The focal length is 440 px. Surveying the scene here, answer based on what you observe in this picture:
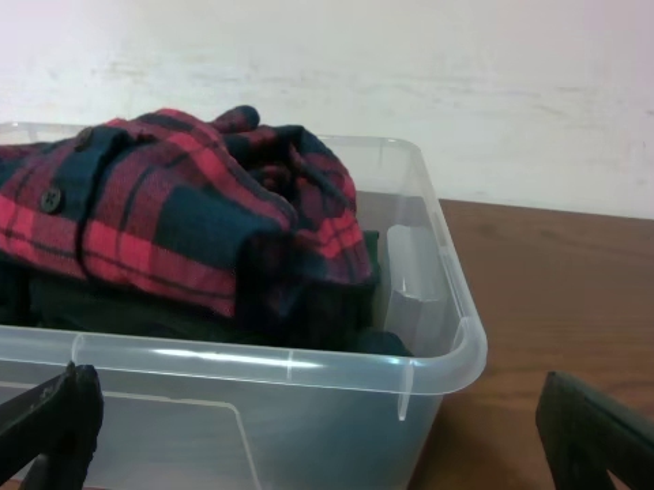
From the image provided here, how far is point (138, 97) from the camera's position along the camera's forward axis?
1.980ft

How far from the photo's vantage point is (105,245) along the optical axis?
6.61 inches

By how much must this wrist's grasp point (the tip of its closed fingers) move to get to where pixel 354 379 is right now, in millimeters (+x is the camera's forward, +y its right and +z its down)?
(61, 12, 13)

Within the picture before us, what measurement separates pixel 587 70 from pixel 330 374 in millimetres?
517

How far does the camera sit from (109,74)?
1.952ft

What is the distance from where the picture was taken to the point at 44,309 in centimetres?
21.7

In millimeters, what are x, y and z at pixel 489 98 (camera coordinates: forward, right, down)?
(534, 196, -177)

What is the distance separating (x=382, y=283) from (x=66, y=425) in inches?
8.73

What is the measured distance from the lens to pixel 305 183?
0.272 m

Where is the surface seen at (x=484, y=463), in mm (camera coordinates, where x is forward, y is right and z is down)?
(272, 97, 134)

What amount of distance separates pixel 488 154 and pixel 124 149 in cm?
49.2

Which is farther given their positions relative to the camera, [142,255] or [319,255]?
[319,255]

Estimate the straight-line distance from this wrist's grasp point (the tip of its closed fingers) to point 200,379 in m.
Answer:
0.094

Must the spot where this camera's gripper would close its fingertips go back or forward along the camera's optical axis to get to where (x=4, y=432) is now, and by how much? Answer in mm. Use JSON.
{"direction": "back", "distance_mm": 29}

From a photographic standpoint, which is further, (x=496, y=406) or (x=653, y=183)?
(x=653, y=183)

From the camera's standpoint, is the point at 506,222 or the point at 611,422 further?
the point at 506,222

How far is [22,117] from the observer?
657 mm

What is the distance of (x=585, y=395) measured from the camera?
8.2 centimetres

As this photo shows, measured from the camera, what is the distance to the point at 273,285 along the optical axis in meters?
0.205

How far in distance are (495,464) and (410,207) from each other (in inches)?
6.93

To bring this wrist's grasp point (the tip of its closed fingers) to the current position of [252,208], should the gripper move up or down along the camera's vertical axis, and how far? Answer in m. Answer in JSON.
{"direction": "up", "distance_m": 0.049}

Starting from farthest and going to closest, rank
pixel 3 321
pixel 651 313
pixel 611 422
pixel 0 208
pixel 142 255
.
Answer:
pixel 651 313, pixel 3 321, pixel 0 208, pixel 142 255, pixel 611 422

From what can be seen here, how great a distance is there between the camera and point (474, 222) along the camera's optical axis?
55.8cm

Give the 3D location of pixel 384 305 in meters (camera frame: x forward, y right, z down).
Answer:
(0.268, 0.035, 0.037)

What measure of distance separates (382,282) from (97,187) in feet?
0.584

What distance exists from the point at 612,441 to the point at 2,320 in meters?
0.261

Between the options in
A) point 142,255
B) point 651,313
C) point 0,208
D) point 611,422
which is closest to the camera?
point 611,422
